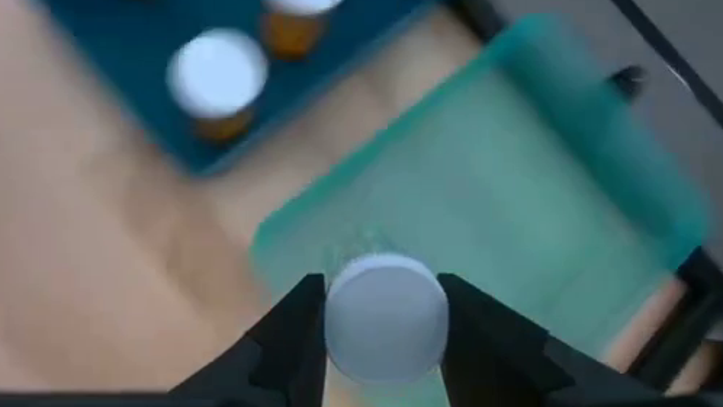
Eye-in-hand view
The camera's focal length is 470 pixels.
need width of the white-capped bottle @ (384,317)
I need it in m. 0.024 m
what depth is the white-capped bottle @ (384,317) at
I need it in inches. 3.6 in
